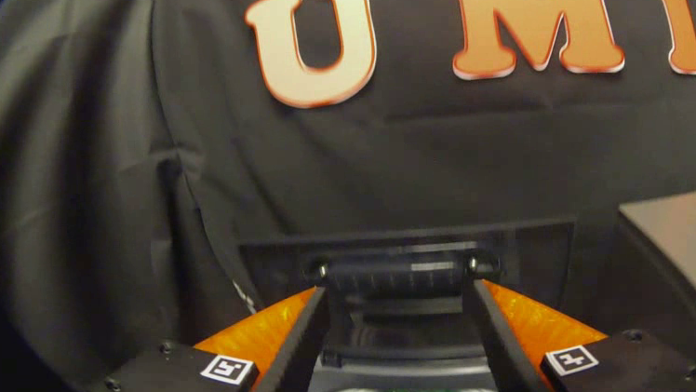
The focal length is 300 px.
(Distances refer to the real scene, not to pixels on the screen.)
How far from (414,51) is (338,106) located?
0.652 ft

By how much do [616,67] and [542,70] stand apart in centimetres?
18.7

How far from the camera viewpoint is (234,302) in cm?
79.7

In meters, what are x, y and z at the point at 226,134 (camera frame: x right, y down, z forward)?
(-0.309, -0.164, 0.693)

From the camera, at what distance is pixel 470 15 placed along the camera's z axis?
1.407 ft

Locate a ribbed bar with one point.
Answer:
[398,276]

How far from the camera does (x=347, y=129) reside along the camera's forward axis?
1.965ft

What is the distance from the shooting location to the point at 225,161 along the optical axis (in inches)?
27.88

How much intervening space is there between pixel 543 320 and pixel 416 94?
51.9cm

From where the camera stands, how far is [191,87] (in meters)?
0.651

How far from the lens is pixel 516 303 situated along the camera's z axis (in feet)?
0.379

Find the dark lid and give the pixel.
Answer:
(539, 260)

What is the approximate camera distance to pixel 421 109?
0.535 metres

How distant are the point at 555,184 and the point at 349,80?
488 mm

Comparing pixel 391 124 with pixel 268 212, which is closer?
pixel 391 124

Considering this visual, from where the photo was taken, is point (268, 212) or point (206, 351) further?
point (268, 212)

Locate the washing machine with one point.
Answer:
(341, 382)

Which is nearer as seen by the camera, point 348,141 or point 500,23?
point 500,23

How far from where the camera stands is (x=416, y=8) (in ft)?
1.504

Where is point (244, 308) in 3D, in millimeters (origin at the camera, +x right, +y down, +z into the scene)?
(-328, 398, 817)
